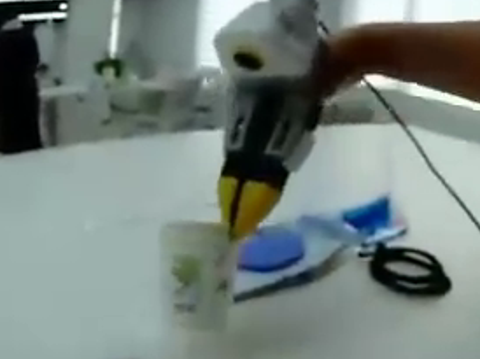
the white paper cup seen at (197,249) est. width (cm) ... 5.4
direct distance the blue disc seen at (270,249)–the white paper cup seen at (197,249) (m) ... 0.206
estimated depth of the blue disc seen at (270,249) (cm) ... 46.5
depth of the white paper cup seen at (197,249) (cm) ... 26.5
